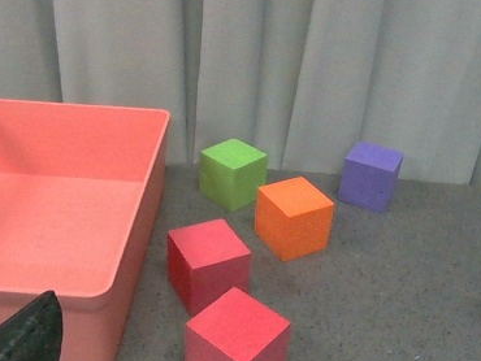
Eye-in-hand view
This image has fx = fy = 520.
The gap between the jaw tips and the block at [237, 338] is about 0.298 m.
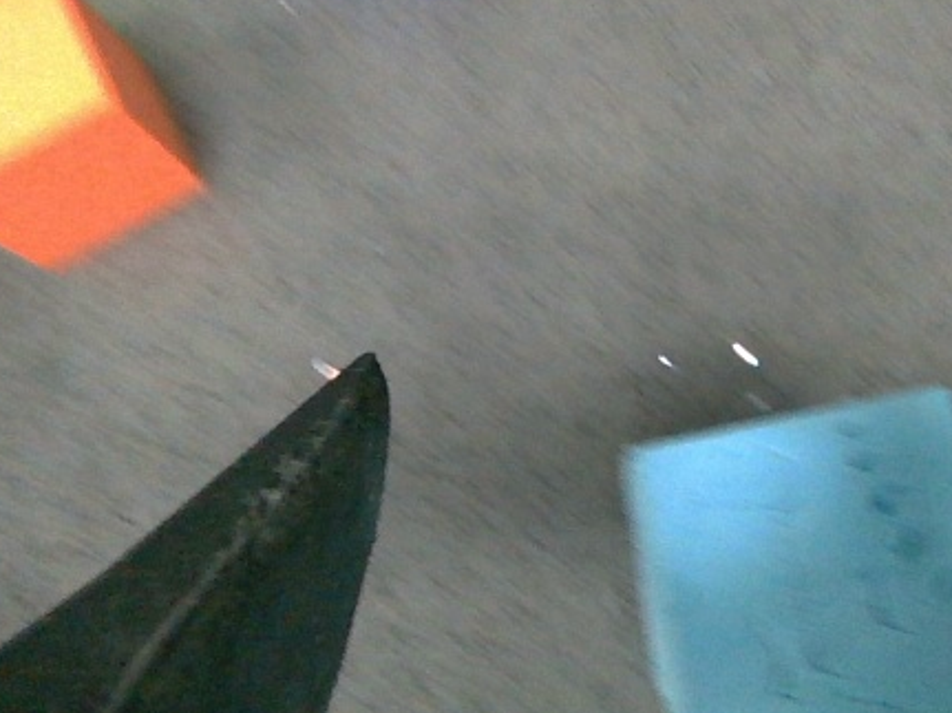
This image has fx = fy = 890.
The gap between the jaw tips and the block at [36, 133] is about 0.228 m.
